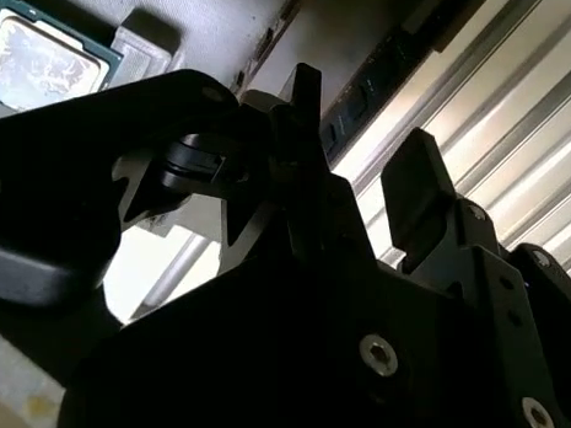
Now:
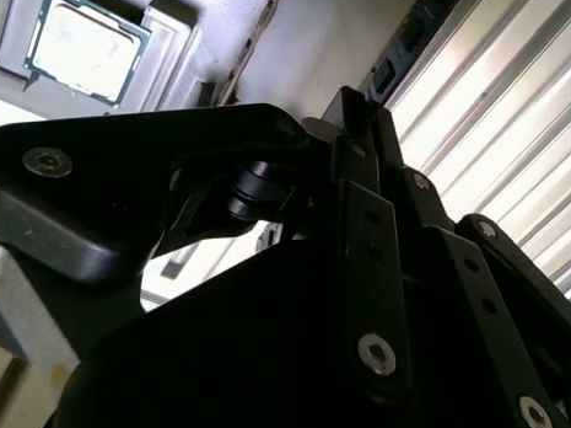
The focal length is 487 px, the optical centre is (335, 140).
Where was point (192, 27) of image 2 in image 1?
[173, 53]
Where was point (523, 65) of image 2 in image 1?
[548, 116]
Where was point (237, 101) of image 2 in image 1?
hidden
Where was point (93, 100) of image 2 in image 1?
hidden
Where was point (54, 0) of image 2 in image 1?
[3, 12]
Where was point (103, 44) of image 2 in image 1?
[62, 67]
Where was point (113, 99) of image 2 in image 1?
hidden
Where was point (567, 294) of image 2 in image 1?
out of view
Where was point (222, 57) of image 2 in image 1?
hidden
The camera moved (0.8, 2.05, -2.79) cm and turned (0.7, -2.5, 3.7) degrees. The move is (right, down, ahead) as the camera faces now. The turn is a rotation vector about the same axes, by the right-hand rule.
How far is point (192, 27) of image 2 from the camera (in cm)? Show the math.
Match in image 1: (173, 53)
Lens distortion: small
Without the rotation = (173, 53) rotated by (-0.7, 2.5, -3.7) degrees = (192, 70)
Disparity in y = 70 - 27 = 43 px
Pixels from centre = 70 - 140 = -70 px
Depth = (focal length * move down - pixels from centre * move ahead) / disparity = (487 * 2.05 - (-70) * (-2.79)) / 43 = (998.35 - 195.3) / 43 = 803.05 / 43 = 18.7 cm
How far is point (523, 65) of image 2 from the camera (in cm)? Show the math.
Match in image 1: (548, 116)
Lens distortion: small
Without the rotation = (548, 116) rotated by (-0.7, 2.5, -3.7) degrees = (572, 107)
Disparity in x = 572 - 523 = 49 px
Pixels from centre = 572 - 335 = 237 px
Depth = (focal length * move right - pixels from centre * move ahead) / disparity = (487 * 0.8 - 237 * (-2.79)) / 49 = (389.6 - (-661.23)) / 49 = 1050.83 / 49 = 21.4 cm
